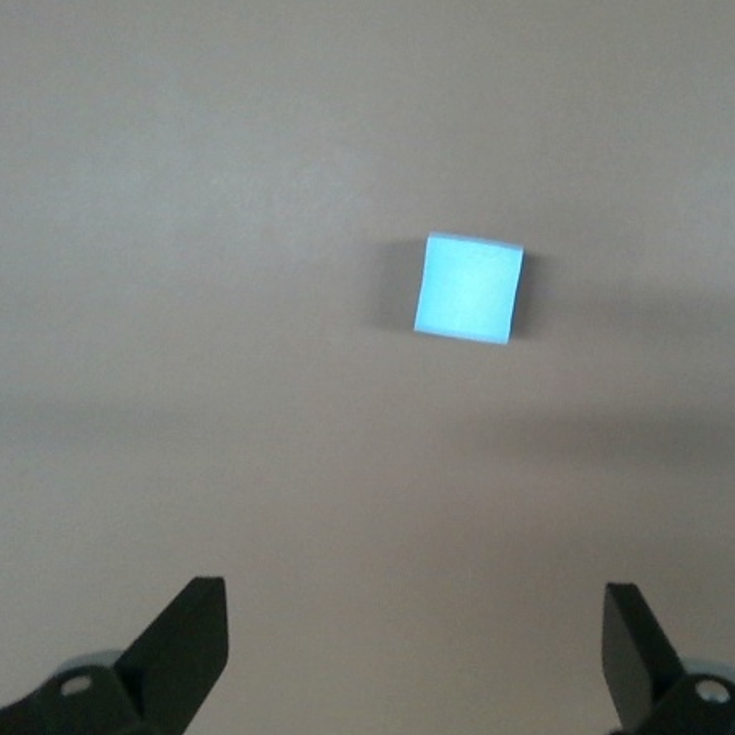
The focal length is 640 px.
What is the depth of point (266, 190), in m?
0.448
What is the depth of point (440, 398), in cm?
47.5
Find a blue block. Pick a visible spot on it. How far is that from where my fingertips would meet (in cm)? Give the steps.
Where the fingertips would meet: pixel (415, 619), depth ≈ 16.4 cm
Blue block: pixel (471, 275), depth ≈ 39.4 cm
Ahead = object depth - fingertip depth = 39.4 - 16.4 = 23.0 cm
Right of the fingertips ≈ 2.0 cm
Down from the fingertips ≈ -12.5 cm
Distance = √(ahead² + right² + down²) = √(23.0² + 2.0² + (-12.5)²) = 26.3 cm
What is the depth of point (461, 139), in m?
0.441
